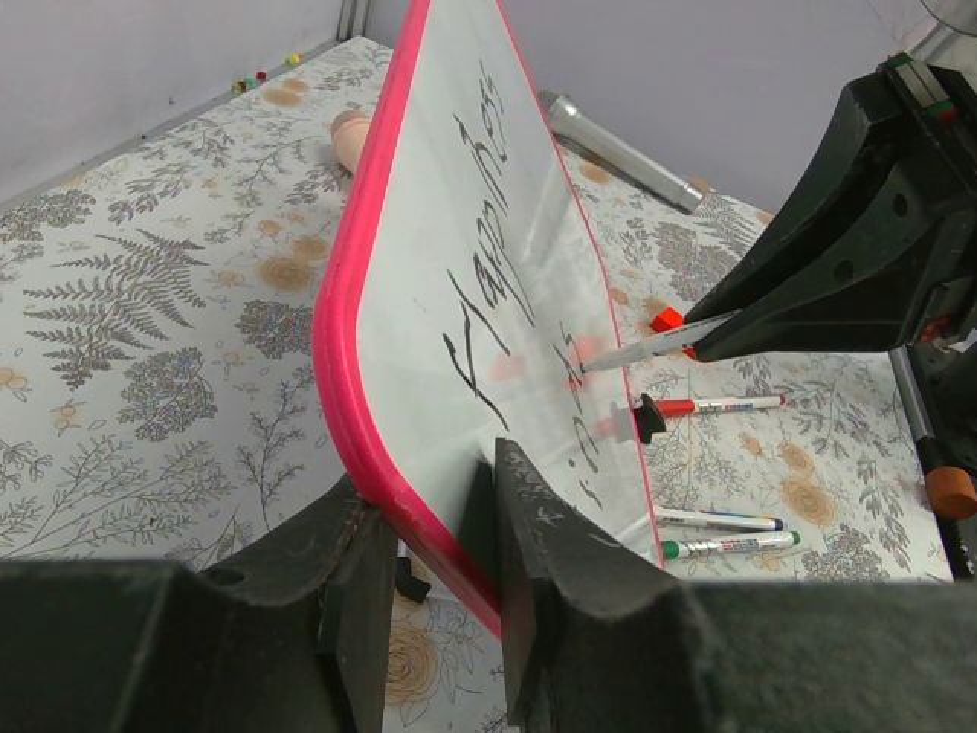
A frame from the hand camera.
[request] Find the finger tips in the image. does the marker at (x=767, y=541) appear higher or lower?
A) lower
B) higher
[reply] A
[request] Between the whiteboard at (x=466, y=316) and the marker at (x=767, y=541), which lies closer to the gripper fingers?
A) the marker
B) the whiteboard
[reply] B
